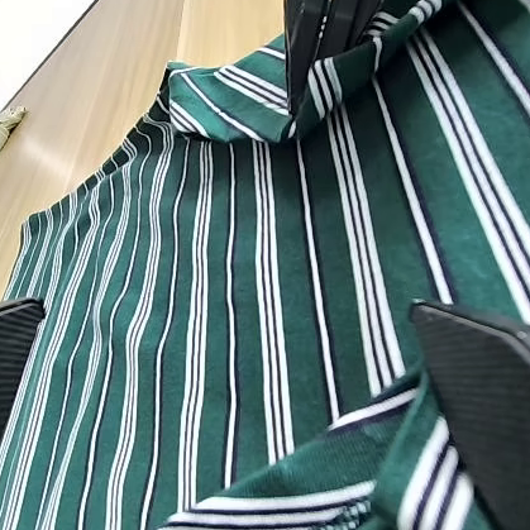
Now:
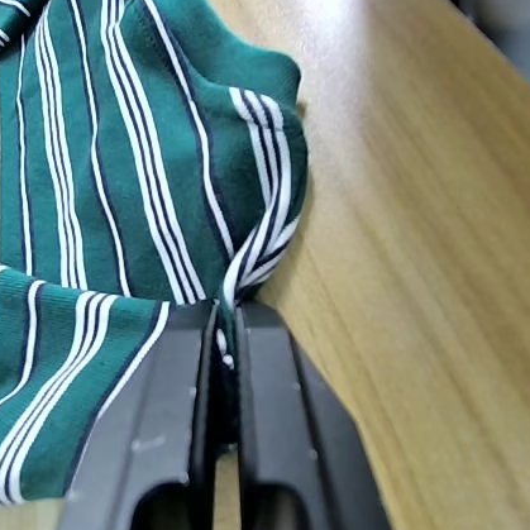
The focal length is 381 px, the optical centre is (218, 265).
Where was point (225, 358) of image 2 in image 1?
moved
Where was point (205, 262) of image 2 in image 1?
moved
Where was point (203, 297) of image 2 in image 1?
moved
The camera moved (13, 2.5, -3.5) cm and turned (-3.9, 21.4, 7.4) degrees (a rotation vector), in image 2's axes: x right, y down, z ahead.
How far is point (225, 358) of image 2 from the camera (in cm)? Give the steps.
Match in image 1: it moved, so can't triangulate
Estimated depth ≈ 8.7 cm
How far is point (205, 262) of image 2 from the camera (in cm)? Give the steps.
Match in image 1: it moved, so can't triangulate
Estimated depth ≈ 10.3 cm
